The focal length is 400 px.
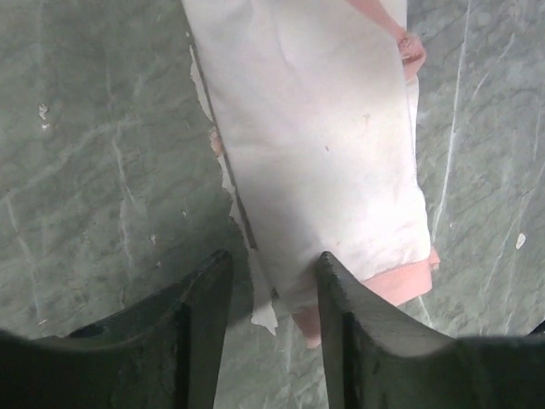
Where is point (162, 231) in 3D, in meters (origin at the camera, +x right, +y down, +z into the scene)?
(-0.038, 0.009, 0.141)

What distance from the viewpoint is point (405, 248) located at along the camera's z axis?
6.79 inches

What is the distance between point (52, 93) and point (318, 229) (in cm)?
9.8

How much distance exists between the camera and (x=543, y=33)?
8.73 inches

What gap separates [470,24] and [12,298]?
0.223 metres

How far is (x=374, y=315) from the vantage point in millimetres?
84

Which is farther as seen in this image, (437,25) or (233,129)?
(437,25)

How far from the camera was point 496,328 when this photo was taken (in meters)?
0.247

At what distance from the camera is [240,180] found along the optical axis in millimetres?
147

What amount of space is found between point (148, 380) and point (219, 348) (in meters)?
0.063

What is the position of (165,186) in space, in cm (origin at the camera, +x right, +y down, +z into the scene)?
(-3.6, -0.6, 13.9)

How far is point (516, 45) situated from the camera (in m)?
0.213

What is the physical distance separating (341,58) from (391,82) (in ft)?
0.079

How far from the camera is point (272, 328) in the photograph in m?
0.169

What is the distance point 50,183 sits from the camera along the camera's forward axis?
12.3cm

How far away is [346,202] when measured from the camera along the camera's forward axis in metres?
0.157

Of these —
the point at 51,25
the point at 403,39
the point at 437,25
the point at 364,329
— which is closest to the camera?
the point at 364,329

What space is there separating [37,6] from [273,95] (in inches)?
2.86

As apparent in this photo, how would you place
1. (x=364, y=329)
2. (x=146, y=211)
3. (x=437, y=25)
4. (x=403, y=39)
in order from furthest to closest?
(x=437, y=25), (x=403, y=39), (x=146, y=211), (x=364, y=329)

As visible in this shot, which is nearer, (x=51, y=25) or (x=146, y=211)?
(x=51, y=25)

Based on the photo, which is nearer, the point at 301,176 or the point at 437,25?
the point at 301,176

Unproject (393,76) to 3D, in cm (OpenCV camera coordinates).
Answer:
(4.8, -5.0, 15.7)

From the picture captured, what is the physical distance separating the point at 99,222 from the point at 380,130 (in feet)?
0.352
